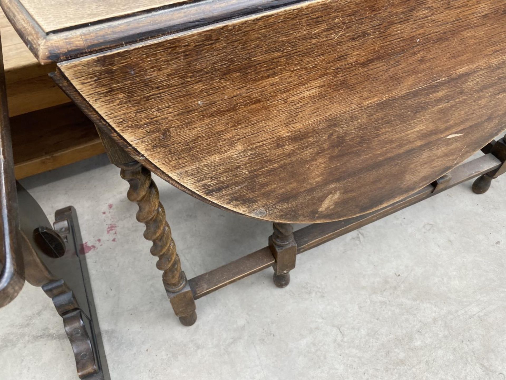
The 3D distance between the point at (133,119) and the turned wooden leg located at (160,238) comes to 323 mm.
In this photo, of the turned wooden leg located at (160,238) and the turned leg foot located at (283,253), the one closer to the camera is the turned wooden leg.
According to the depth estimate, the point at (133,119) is 691 mm from the camera.
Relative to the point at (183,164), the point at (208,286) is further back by 331 mm.
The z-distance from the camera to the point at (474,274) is 1219 mm.
